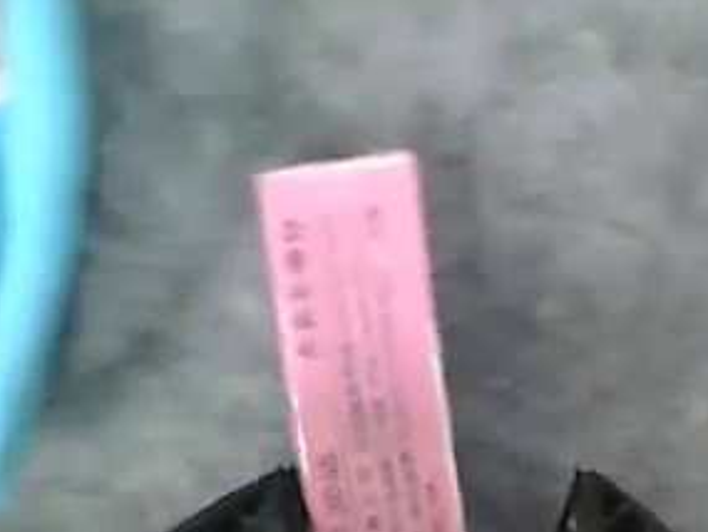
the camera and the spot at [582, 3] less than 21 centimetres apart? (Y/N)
Y
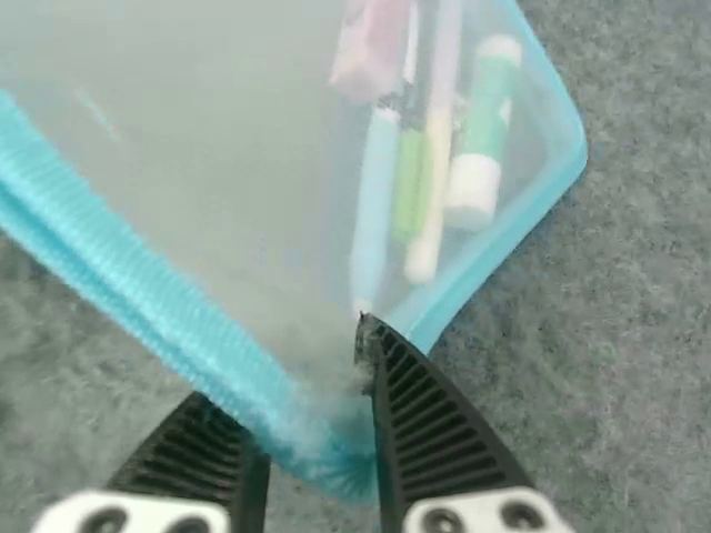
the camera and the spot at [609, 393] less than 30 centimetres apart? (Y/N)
Y
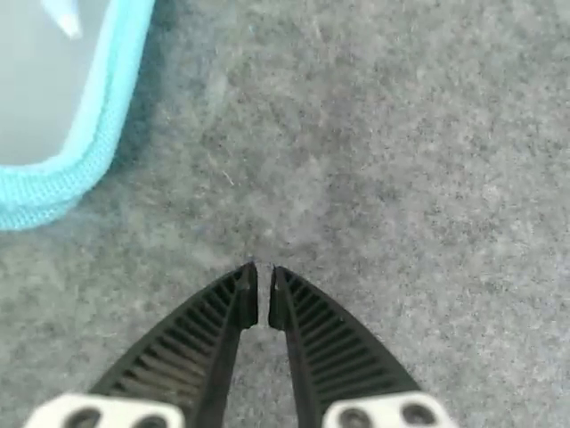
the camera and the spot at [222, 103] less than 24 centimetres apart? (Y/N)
Y
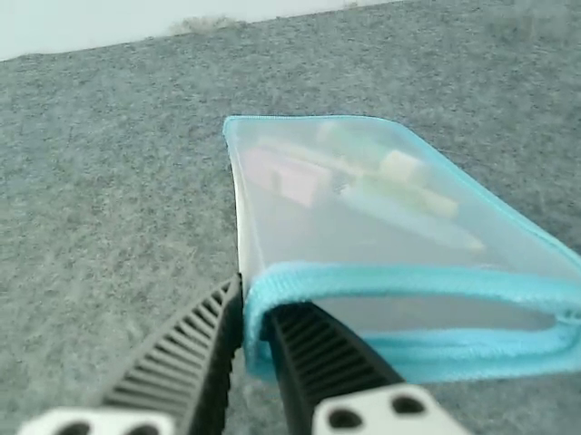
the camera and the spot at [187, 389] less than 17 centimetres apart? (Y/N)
Y
